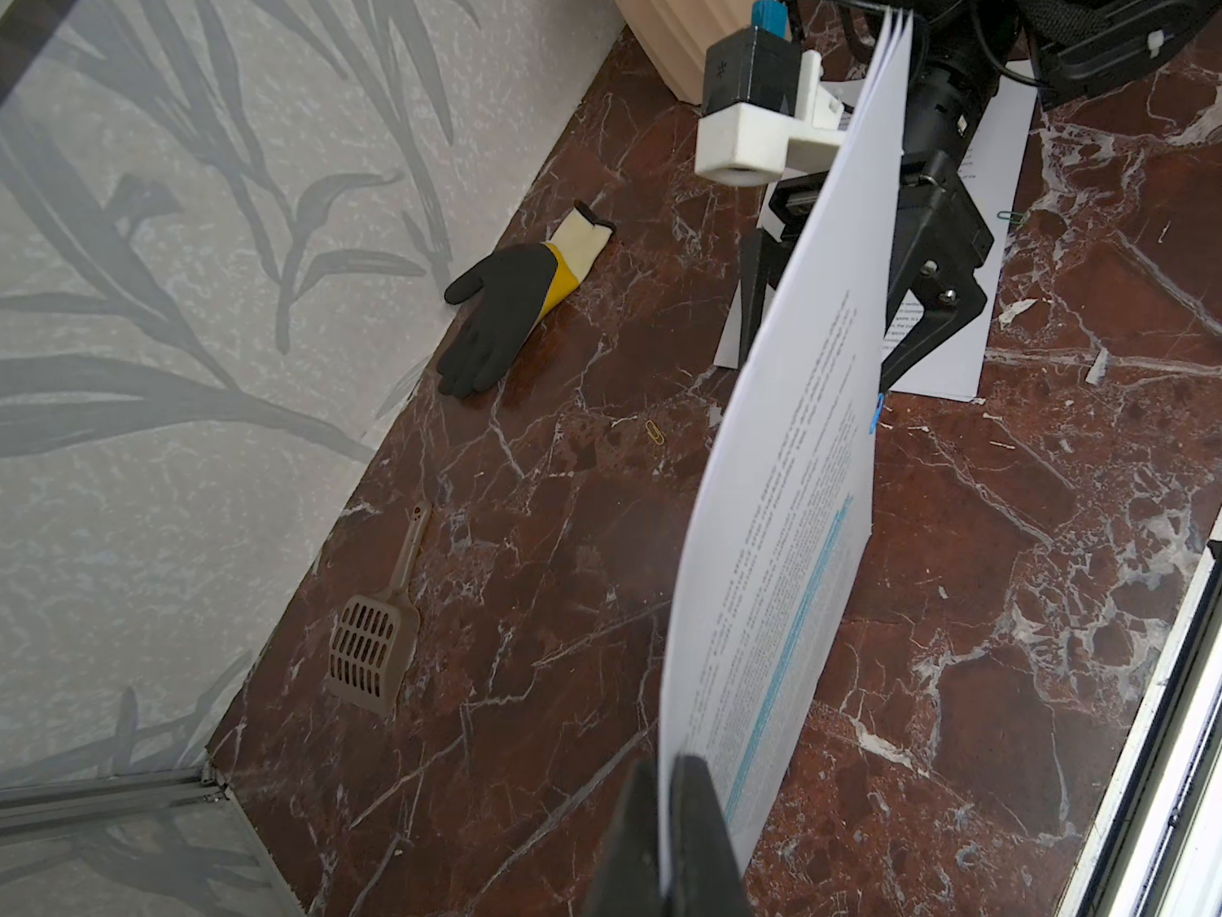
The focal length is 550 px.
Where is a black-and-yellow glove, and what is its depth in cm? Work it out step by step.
Position in the image: (523, 276)
Endpoints: (439, 374), (583, 203)
Size in pixels = sqrt((583 - 439)**2 + (374 - 203)**2) = 224 px
Actual size ~ 23.9 cm
Depth = focal length * actual size / size in pixels = 550 * 23.9 / 224 = 58.7 cm
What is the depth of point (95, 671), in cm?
51.8
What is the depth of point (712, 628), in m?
0.09
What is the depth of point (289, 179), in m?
0.51
